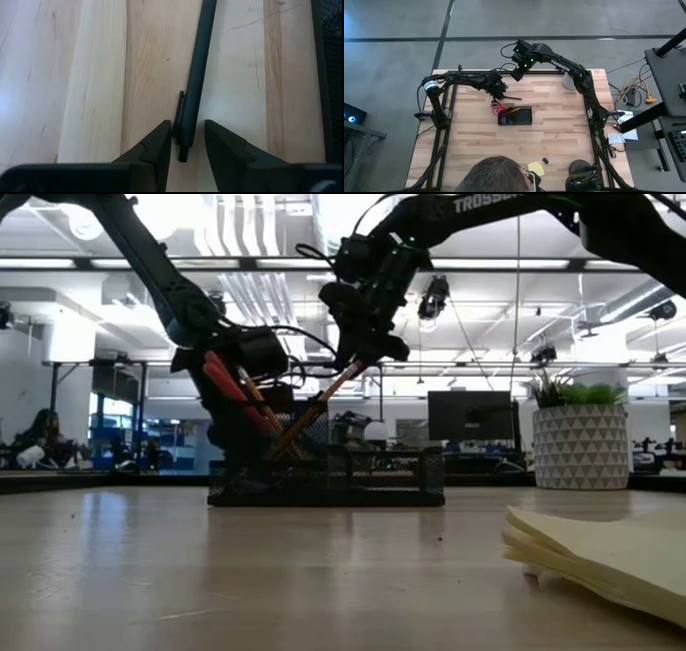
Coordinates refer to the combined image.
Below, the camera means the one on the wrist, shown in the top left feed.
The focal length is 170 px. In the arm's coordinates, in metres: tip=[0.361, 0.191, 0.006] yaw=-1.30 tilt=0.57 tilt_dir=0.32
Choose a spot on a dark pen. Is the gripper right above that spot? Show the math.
Dark pen: at (197, 69)
Spot straight below the gripper: (188, 127)
Offset right in the picture ≈ 0.007 m
Offset up in the picture ≈ 0.035 m
Picture right, in the arm's axes = (cos(yaw), sin(yaw)) = (cos(-1.30), sin(-1.30)) = (0.267, -0.964)
Picture up, in the arm's axes = (-sin(yaw), cos(yaw)) = (0.964, 0.267)
Move = offset right × picture right + offset up × picture up = 0.007 × (0.267, -0.964) + 0.035 × (0.964, 0.267) = (0.036, 0.003) m
Goal = tip + move = (0.361, 0.191) + (0.036, 0.003) = (0.397, 0.194) m
Distance to move = √(0.036² + 0.003²) = 0.036 m
Lined up (within 0.02 m)? 0.036 ≥ 0.02, so no
